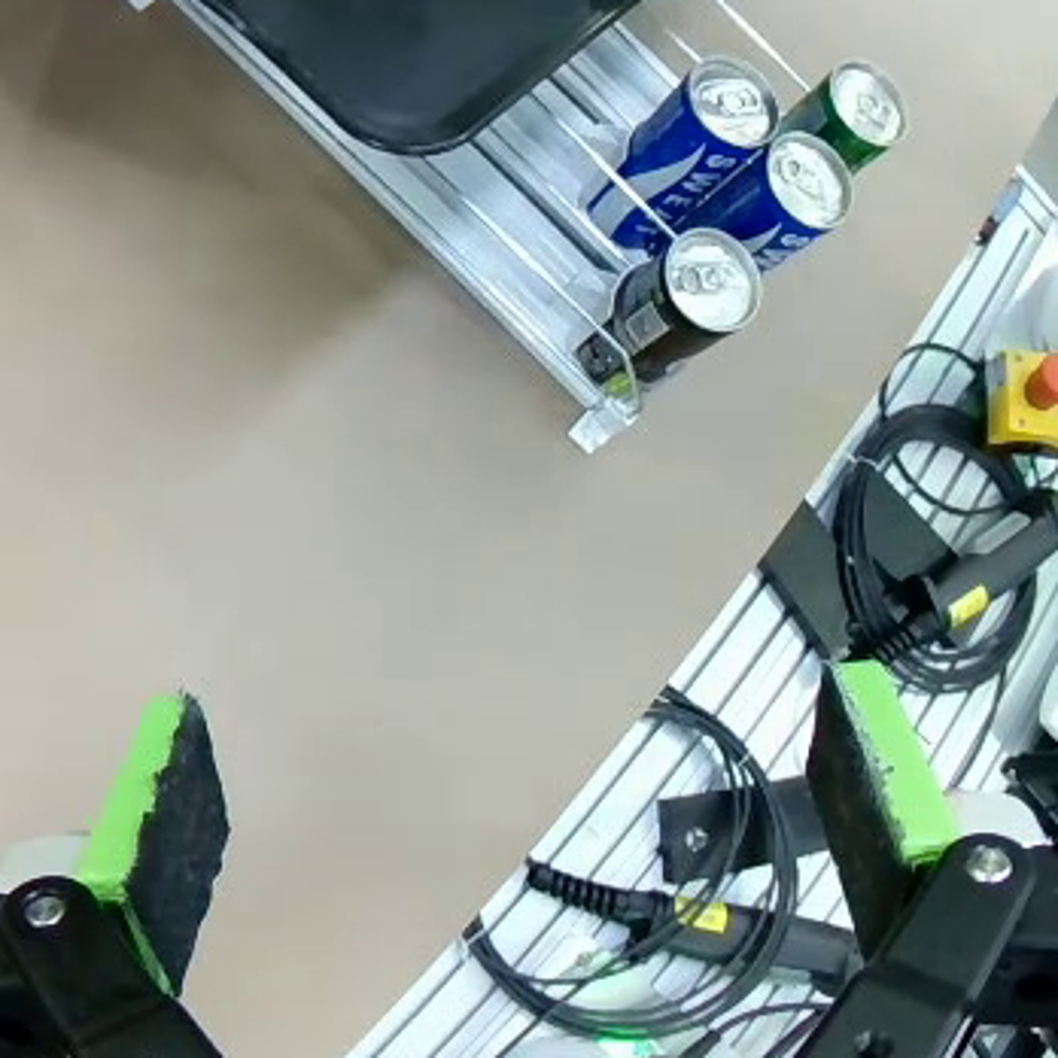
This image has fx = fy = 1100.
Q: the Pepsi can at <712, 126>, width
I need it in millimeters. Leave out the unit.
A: 50
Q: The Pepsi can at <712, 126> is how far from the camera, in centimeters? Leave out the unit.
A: 50.8
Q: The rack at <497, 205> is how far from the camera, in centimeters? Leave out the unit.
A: 61.7
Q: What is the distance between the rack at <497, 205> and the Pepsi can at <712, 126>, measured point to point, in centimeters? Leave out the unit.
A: 14.8
